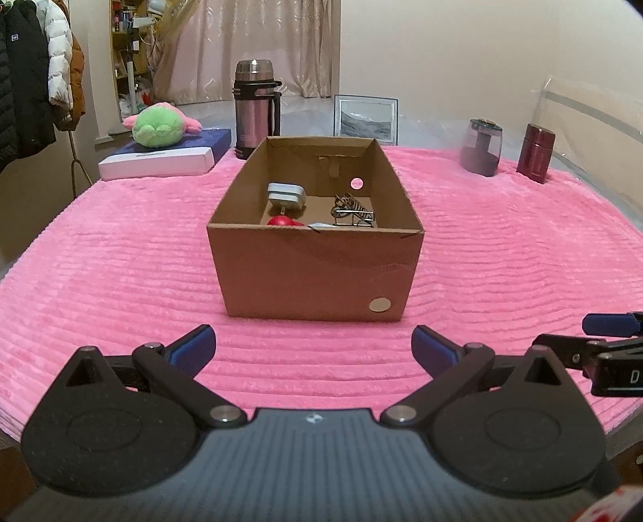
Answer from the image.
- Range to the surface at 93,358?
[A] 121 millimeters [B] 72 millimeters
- [B] 72 millimeters
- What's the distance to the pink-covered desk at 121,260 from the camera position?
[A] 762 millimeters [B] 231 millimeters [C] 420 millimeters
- [C] 420 millimeters
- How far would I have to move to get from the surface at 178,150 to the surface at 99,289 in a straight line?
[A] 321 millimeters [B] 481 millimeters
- [B] 481 millimeters
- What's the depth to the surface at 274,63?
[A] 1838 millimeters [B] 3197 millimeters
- [A] 1838 millimeters
